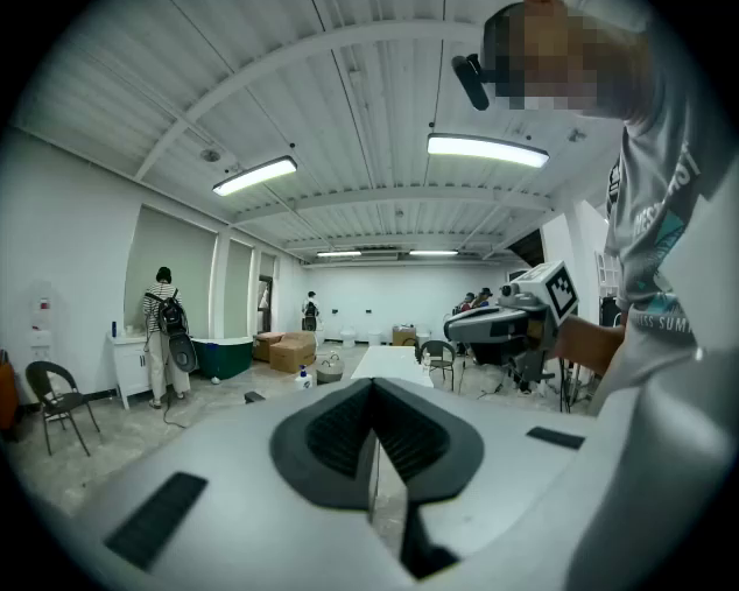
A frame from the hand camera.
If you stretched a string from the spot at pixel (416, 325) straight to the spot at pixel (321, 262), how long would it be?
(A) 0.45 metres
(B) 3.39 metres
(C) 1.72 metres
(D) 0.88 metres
(B)
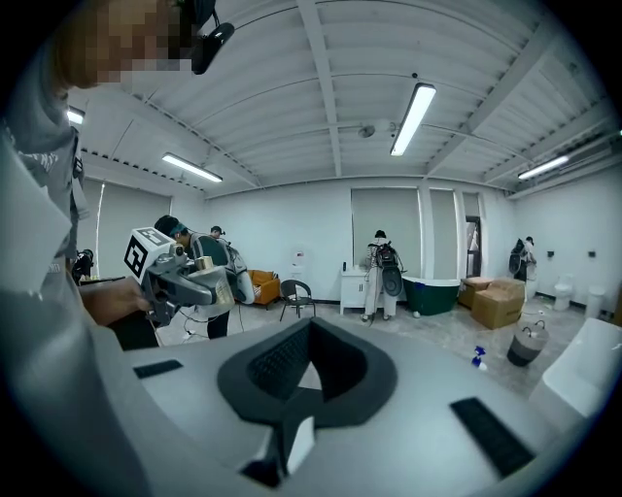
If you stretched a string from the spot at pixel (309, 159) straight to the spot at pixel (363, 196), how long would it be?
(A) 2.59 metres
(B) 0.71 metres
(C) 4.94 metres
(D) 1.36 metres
(D)
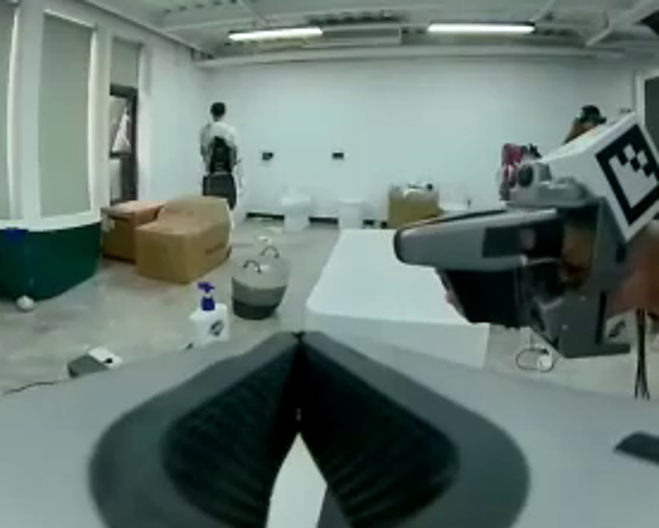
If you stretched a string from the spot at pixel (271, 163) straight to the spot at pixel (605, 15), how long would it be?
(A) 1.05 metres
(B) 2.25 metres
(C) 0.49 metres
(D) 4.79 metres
(D)
